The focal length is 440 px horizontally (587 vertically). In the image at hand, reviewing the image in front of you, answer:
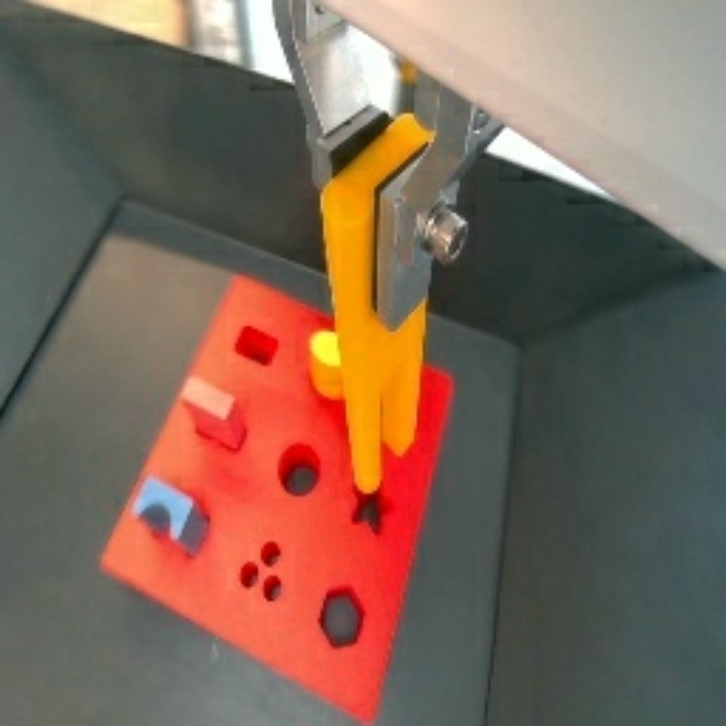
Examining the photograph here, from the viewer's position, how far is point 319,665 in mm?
330

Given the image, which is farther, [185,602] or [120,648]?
[120,648]

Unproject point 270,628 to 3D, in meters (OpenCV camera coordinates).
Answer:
(-0.064, 0.152, 0.336)

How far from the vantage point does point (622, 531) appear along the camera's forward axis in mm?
349

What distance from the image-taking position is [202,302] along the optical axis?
48.9cm

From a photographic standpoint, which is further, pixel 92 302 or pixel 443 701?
pixel 92 302

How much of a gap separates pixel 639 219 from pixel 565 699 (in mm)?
305

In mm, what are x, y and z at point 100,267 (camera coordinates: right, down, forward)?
(-286, -80, 494)

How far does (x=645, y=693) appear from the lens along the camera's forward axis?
29.9 cm

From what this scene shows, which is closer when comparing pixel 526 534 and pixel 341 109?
pixel 341 109

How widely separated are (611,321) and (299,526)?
33.3cm

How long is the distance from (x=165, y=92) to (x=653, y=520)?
0.52 meters

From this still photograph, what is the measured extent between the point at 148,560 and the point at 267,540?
0.09 meters

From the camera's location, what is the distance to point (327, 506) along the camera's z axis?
14.64 inches

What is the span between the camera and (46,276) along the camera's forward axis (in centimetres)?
46.4

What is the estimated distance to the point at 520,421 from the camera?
0.46 m

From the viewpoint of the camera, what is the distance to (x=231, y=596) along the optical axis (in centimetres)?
34.2

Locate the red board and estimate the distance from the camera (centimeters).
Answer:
(222, 494), 36.9 centimeters
